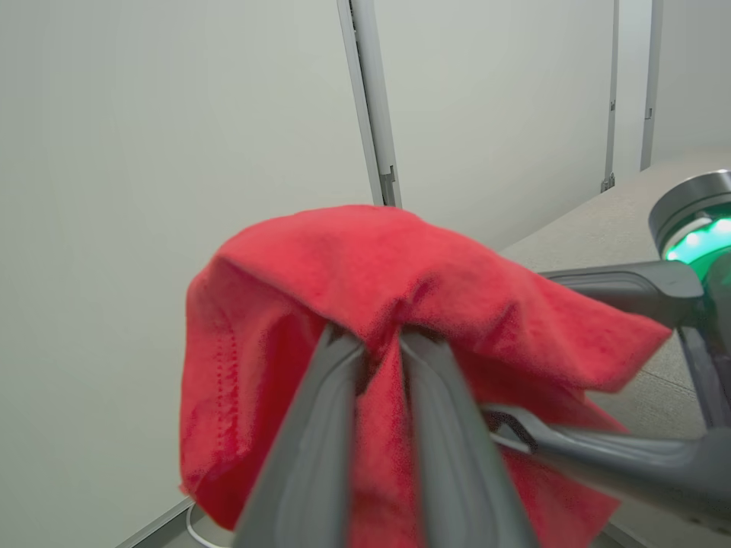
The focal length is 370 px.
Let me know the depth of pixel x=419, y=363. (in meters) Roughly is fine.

Around 0.07 meters.

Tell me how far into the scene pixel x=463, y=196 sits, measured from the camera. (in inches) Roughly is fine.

Around 36 inches.

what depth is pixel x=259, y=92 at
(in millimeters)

Around 571 millimeters.

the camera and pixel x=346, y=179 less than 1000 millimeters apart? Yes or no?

Yes.

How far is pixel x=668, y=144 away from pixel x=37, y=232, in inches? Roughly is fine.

Around 67 inches.

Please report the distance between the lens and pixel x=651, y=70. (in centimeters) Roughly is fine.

Around 115 centimeters.

